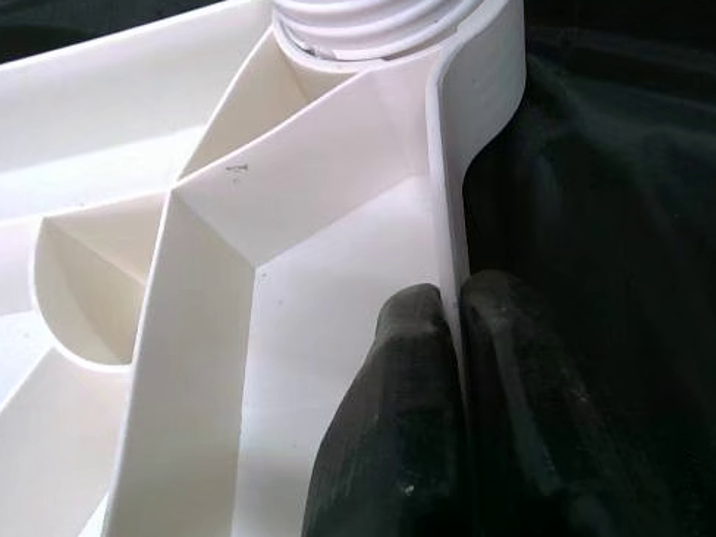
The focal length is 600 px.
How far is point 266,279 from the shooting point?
124mm

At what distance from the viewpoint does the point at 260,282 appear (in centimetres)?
12.4

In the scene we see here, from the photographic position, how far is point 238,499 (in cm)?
9.8

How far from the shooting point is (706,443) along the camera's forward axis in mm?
84

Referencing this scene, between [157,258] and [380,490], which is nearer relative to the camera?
[380,490]

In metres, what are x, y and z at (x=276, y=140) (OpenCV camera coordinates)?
(-0.015, -0.023, 0.110)

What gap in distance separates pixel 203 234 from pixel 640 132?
0.282ft

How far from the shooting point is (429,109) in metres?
0.09

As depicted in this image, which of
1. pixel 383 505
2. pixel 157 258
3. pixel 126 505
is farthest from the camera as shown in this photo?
pixel 157 258

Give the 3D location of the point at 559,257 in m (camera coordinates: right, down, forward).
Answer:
(0.037, -0.002, 0.106)

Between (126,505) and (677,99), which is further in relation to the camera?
(677,99)

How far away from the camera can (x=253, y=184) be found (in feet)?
0.37

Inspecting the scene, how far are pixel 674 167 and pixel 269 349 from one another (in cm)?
8.2

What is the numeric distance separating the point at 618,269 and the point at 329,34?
65mm

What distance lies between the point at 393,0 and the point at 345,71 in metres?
0.02

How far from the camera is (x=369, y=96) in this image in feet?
0.36

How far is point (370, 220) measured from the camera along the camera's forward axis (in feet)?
0.39
